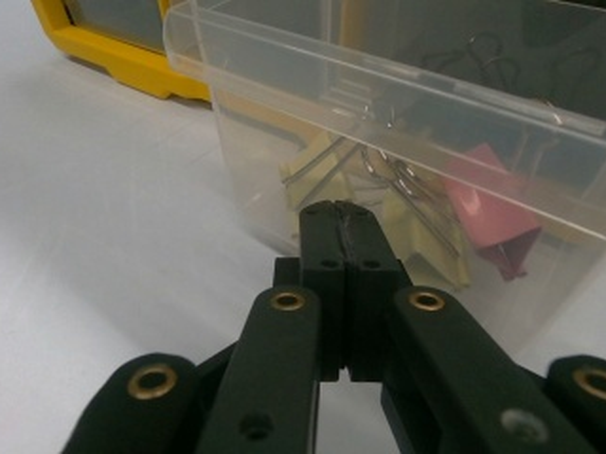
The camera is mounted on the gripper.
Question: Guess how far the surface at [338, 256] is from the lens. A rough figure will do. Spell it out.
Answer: three inches

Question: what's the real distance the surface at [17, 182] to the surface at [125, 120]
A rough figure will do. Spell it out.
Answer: three inches

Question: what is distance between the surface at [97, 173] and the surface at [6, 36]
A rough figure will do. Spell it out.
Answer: ten inches

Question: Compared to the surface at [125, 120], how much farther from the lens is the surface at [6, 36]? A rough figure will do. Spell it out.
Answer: four inches

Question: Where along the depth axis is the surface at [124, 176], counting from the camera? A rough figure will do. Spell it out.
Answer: nine inches

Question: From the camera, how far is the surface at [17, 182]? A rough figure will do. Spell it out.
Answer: nine inches

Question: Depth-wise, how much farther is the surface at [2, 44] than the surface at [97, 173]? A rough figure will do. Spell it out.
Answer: five inches

